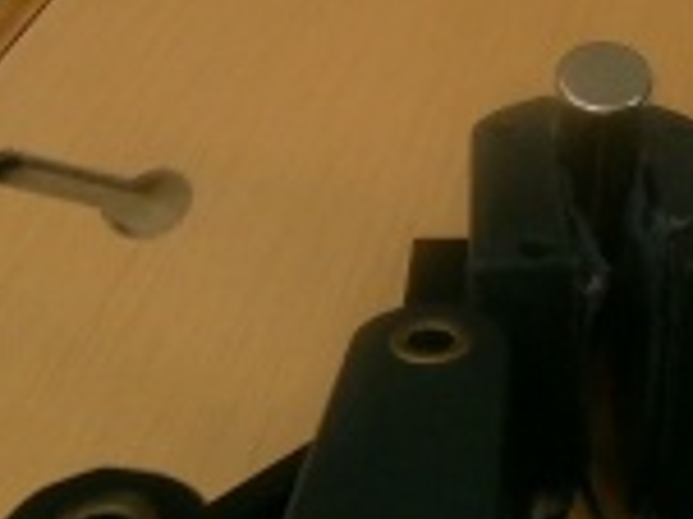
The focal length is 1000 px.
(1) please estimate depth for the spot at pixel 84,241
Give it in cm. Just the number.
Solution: 10.7
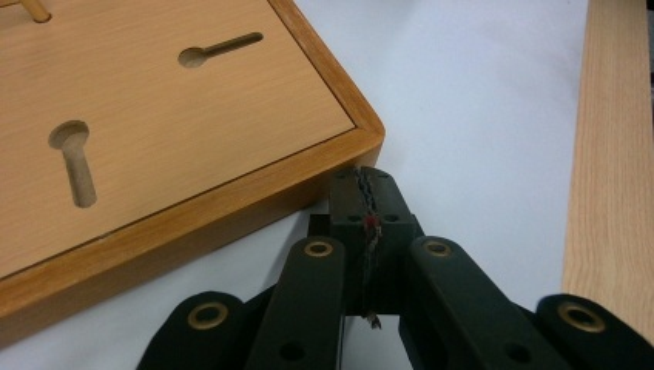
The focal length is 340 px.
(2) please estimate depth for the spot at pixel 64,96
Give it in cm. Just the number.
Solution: 10.5
